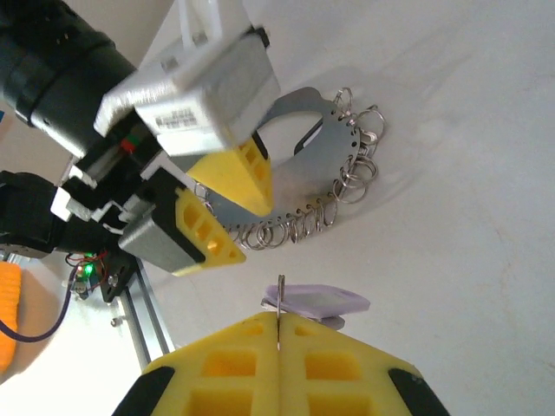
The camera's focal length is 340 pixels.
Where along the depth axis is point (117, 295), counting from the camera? Roughly 41.9 centimeters from the viewpoint.
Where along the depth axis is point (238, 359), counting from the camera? Roughly 7.3 centimeters from the viewpoint.
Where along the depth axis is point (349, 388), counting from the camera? Roughly 5.9 centimeters from the viewpoint.
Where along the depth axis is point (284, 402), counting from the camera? Roughly 5.5 centimeters from the viewpoint.
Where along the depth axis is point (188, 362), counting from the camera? Roughly 6.6 centimeters from the viewpoint.
